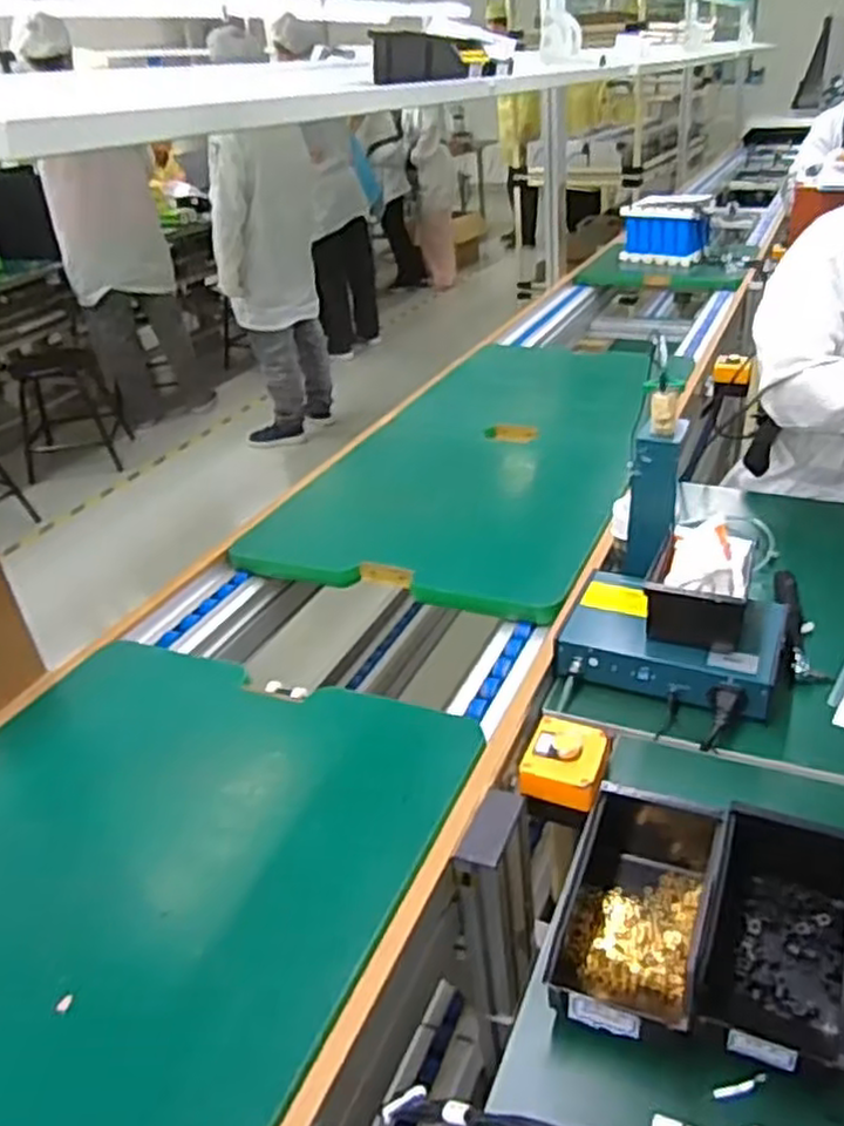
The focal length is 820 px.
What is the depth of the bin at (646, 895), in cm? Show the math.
Edge pixels: (680, 802), (637, 1027)
Actual size ≈ 18.2 cm
Size in pixels = √((680 − 637)² + (1027 − 802)²) = 229 px
Depth = focal length × actual size / size in pixels = 820 × 18.2 / 229 = 65.2 cm
